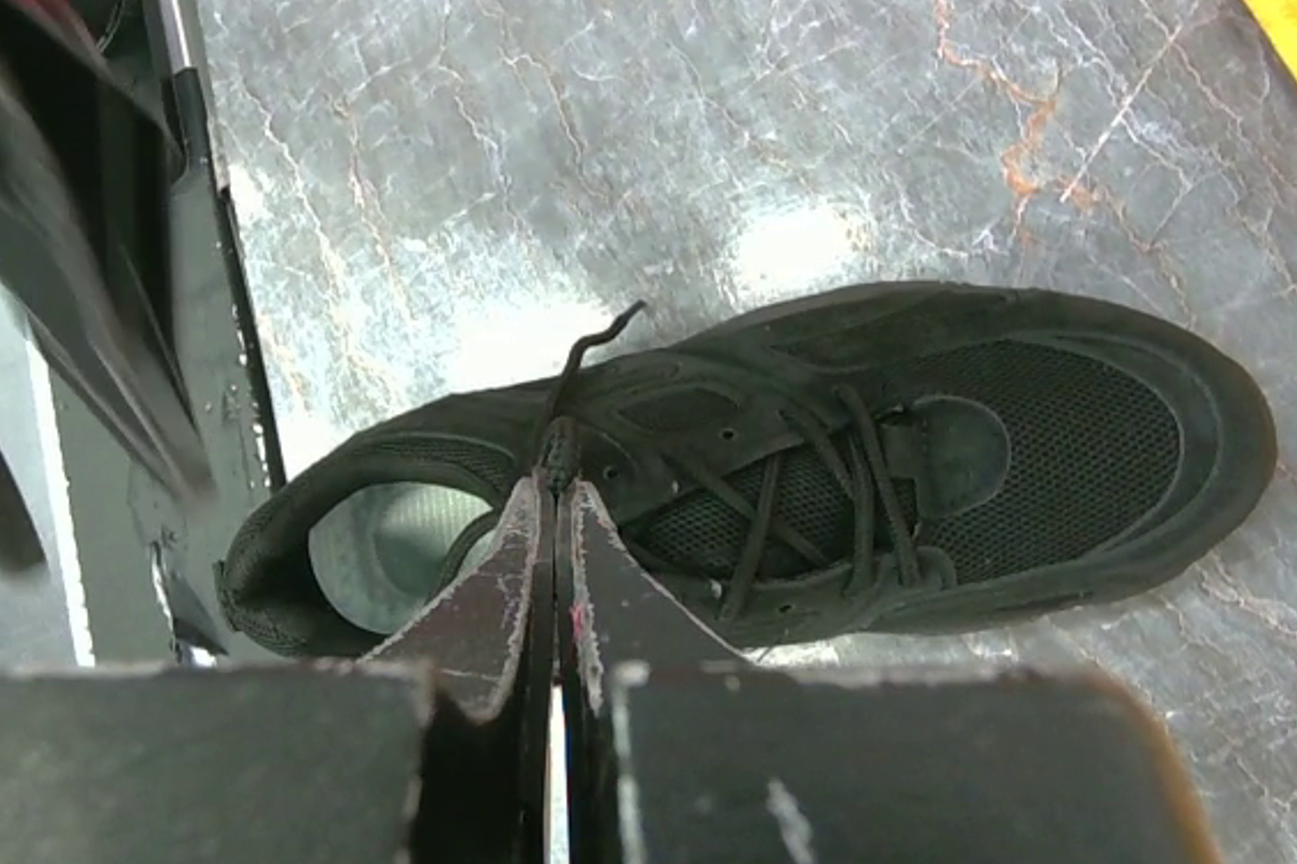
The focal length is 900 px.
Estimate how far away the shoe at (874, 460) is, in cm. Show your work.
Real size ≈ 24.7 cm
Edges: (263, 507), (1272, 430)
Apparent size = √((1272 − 263)² + (507 − 430)²) = 1012 px
Depth = focal length × real size ÷ apparent size = 900 × 24.7 ÷ 1012 = 22.0 cm
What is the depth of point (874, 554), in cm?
20.8
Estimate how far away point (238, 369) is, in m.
0.391
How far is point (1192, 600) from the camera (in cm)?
25.3
